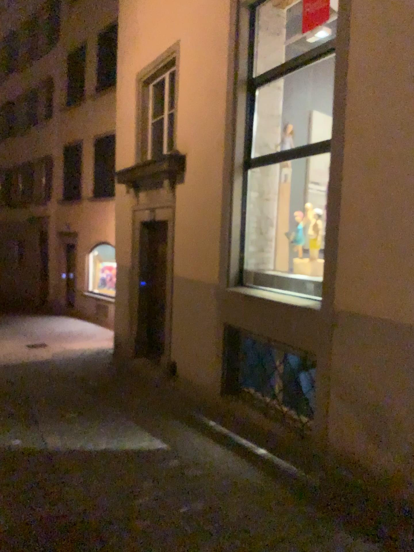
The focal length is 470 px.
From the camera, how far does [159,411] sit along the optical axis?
495 centimetres

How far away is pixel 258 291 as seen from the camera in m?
4.61

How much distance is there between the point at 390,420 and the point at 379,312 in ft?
2.41

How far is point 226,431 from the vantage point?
445 centimetres

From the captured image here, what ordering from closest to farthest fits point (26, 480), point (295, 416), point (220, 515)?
point (220, 515) < point (26, 480) < point (295, 416)

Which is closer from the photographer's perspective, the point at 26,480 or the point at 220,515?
the point at 220,515

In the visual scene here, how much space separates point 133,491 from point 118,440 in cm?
97

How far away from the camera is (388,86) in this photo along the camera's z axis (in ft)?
10.5

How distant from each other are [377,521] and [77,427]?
2.84 metres

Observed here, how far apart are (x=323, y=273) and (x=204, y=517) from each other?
196 centimetres

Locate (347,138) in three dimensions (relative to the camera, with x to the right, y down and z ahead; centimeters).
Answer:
(107, -101, 355)

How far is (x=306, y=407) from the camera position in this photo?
414 centimetres

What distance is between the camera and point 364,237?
11.1ft

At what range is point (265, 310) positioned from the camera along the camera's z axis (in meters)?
4.47

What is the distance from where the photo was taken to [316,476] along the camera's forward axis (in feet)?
11.5

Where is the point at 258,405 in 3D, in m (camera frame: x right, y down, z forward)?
(0.54, 1.39, 4.79)

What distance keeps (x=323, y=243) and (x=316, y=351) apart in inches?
35.0

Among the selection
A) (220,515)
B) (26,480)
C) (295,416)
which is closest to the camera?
(220,515)

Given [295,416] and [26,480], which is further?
[295,416]

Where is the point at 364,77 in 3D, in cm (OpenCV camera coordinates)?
(116, -141, 340)

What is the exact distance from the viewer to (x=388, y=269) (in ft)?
10.5

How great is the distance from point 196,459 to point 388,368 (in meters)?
1.71
